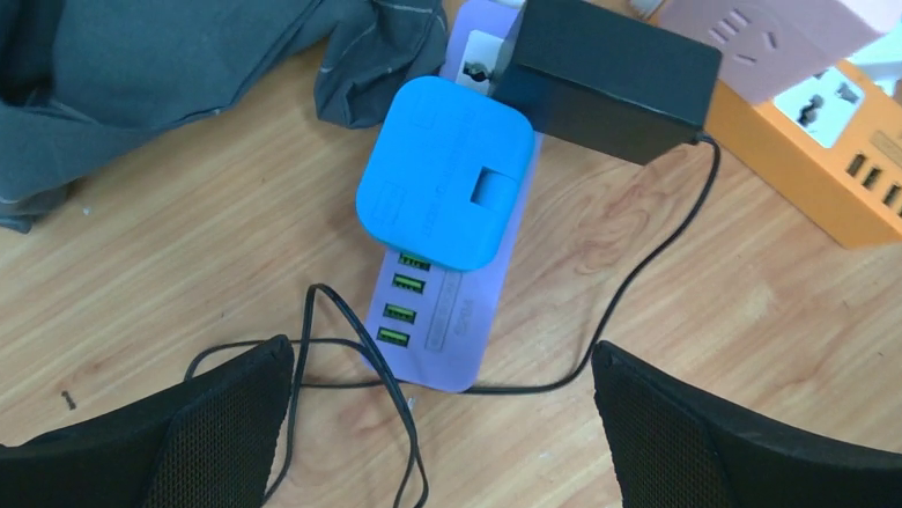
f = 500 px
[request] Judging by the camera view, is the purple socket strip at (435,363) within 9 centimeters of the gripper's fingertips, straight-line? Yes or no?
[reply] Yes
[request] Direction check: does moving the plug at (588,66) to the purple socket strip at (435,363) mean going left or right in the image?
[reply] Left
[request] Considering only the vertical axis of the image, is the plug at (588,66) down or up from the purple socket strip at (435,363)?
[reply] Up
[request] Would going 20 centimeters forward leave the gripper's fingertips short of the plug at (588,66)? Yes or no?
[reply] No
